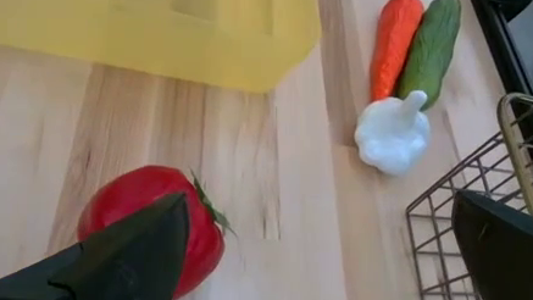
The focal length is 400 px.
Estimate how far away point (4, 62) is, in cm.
24.3
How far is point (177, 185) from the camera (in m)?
0.198
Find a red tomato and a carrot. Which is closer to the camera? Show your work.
Red tomato: at (140, 187), depth ≈ 19.0 cm
Carrot: at (404, 10), depth ≈ 38.2 cm
Depths: 19.0 < 38.2
Closer: red tomato
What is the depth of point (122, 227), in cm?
8.2
